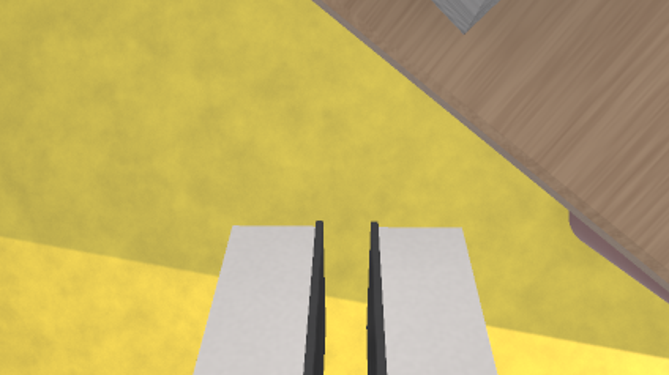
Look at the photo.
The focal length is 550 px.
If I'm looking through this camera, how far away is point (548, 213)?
approximately 30.1 inches
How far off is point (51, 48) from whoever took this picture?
approximately 33.0 inches
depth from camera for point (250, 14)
approximately 31.1 inches
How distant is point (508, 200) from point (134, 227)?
approximately 22.2 inches
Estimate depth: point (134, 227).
approximately 33.7 inches
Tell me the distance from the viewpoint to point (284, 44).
approximately 31.0 inches
